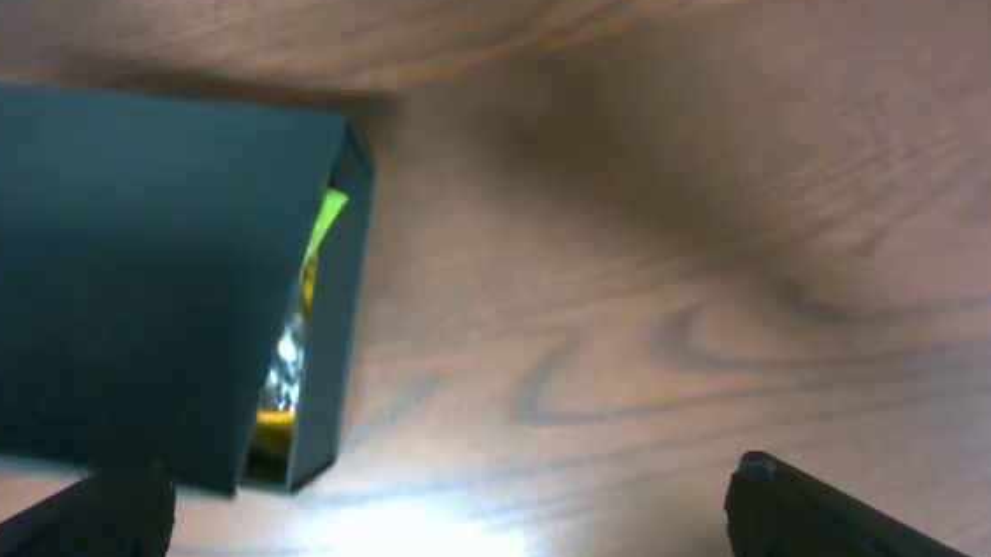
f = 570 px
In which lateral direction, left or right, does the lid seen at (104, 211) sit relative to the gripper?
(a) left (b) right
a

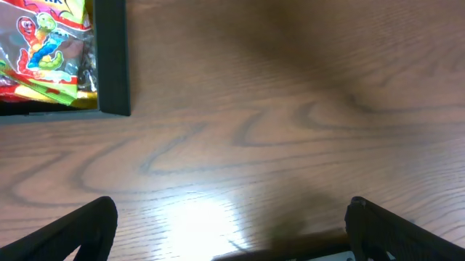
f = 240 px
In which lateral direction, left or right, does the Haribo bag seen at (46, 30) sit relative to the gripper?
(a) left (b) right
a

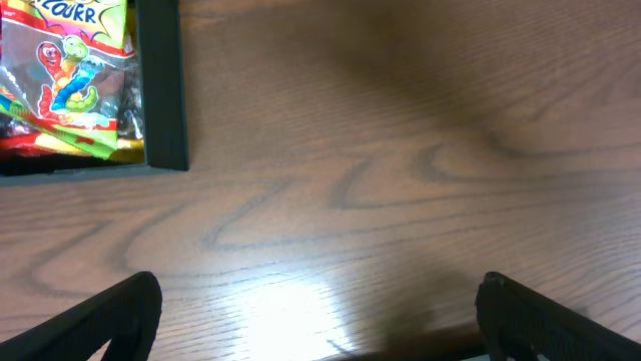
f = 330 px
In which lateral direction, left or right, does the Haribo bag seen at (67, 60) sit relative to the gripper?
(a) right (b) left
b

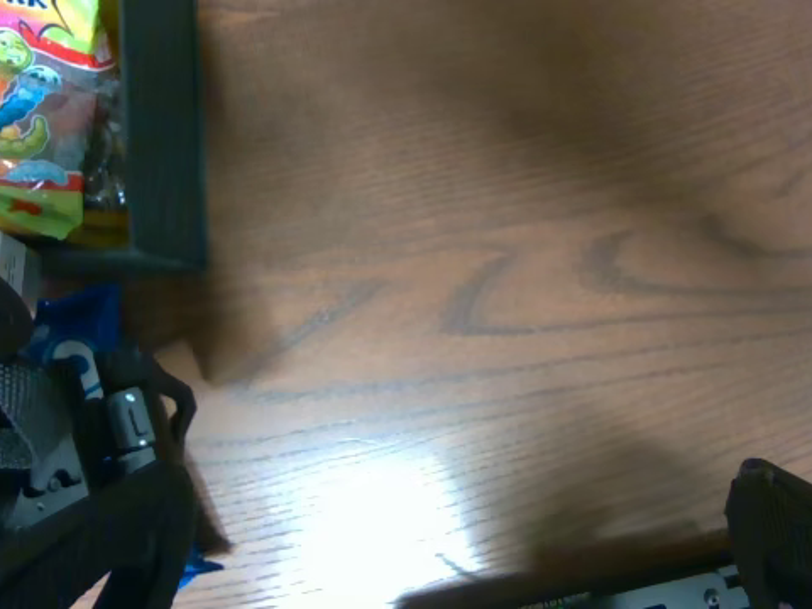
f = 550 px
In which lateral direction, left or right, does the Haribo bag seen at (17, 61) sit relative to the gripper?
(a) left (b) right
a

